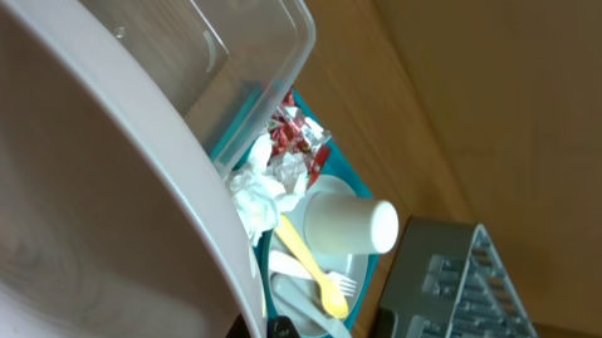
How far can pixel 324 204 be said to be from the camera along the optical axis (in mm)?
470

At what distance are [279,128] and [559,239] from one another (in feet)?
2.300

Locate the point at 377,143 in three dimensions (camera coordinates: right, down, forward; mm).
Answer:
(110, -36, 612)

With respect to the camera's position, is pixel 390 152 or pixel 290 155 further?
pixel 390 152

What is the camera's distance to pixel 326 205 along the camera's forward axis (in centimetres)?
46.8

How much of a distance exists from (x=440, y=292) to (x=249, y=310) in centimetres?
56.3

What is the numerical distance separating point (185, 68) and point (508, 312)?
772 millimetres

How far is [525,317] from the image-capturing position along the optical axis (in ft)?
2.652

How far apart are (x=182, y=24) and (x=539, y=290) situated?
3.384 ft

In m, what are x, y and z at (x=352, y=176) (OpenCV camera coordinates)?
(0.064, 0.010, 0.530)

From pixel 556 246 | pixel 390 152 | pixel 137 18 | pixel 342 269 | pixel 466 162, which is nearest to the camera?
pixel 137 18

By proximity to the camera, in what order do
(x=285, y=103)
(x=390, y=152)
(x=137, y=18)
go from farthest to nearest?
(x=390, y=152) → (x=285, y=103) → (x=137, y=18)

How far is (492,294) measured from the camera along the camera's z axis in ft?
2.569

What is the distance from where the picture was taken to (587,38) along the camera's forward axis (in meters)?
0.533

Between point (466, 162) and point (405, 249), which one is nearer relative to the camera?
point (405, 249)

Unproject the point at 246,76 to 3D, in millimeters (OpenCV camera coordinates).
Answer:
(-56, -95, 420)

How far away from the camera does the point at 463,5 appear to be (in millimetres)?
565

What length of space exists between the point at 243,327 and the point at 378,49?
591mm

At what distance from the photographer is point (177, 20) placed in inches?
14.16

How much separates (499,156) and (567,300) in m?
0.507

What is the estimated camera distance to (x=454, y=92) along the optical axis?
2.221 feet

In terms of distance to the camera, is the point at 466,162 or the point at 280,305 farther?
the point at 466,162

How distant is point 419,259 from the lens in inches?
24.60
